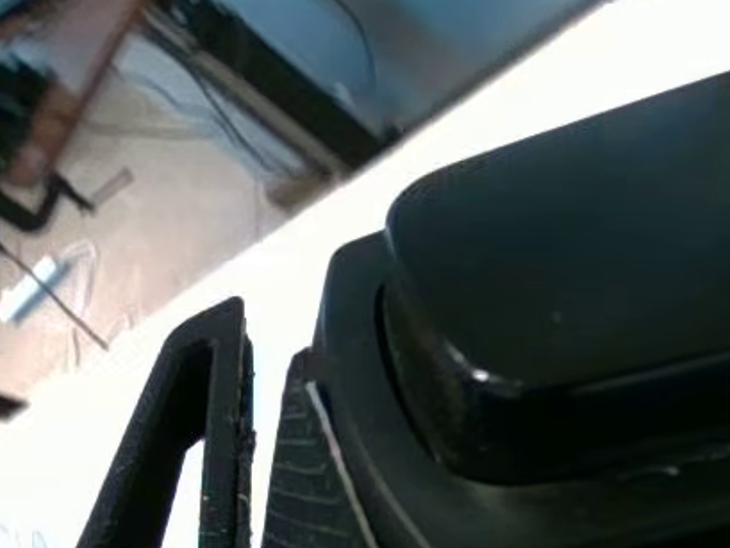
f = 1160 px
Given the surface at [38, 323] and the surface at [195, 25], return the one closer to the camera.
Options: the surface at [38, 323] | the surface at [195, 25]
the surface at [195, 25]
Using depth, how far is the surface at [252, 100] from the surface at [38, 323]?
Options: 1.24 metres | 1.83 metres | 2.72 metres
1.24 metres
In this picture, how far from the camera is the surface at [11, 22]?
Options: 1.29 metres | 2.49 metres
1.29 metres
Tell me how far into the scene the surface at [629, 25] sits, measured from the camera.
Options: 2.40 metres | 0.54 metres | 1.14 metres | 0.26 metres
0.54 metres
